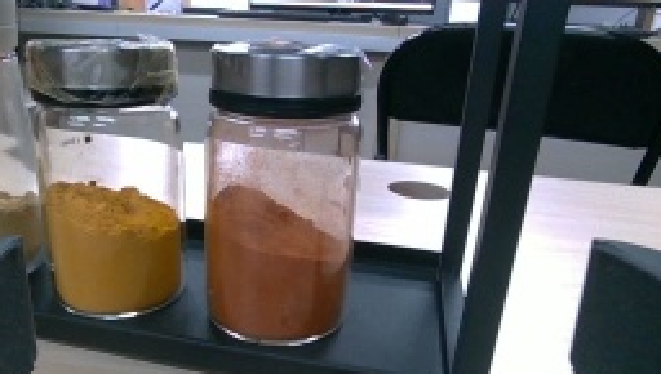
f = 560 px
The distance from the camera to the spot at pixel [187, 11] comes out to 204.8 centimeters.
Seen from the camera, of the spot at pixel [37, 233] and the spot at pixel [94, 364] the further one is the spot at pixel [37, 233].
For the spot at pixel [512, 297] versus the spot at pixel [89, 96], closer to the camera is the spot at pixel [89, 96].
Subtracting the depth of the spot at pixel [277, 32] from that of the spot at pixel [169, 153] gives -141.3 centimeters.
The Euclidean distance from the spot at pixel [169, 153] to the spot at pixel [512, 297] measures 21.6 centimeters.
